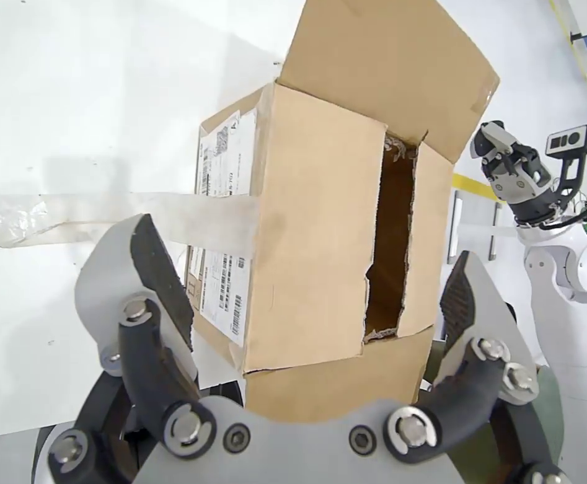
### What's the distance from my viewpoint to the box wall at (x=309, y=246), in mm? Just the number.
264

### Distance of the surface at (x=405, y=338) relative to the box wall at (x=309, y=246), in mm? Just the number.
193

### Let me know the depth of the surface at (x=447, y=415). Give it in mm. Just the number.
62

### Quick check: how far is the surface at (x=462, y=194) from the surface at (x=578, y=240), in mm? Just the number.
1920

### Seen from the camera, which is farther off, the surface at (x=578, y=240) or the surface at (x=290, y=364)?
surface at (x=578, y=240)

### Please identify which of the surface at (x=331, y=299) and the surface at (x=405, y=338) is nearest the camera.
surface at (x=331, y=299)

